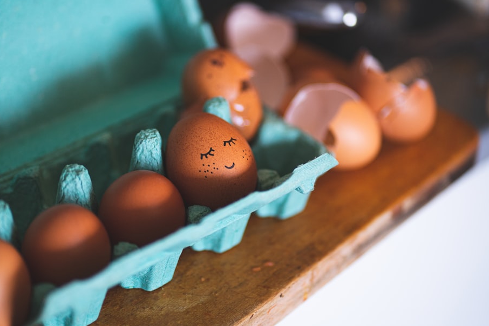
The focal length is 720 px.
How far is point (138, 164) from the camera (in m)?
0.329
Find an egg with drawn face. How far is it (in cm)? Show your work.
Position in the image: (209, 161)
Opposite edges: (179, 121), (238, 198)
Span in the image = √((238 - 179)² + (198 - 121)²) = 97 px
Physical span ≈ 4.3 cm
Distance = focal length × physical span / span in the image = 720 × 4.3 / 97 = 31.9 cm
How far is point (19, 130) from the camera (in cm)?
36.9
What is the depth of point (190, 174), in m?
0.320
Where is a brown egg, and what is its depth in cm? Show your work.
Position in the image: (337, 122)
Opposite edges: (297, 92), (377, 154)
Span in the image = √((377 - 297)² + (154 - 92)²) = 101 px
Physical span ≈ 5.4 cm
Distance = focal length × physical span / span in the image = 720 × 5.4 / 101 = 38.5 cm
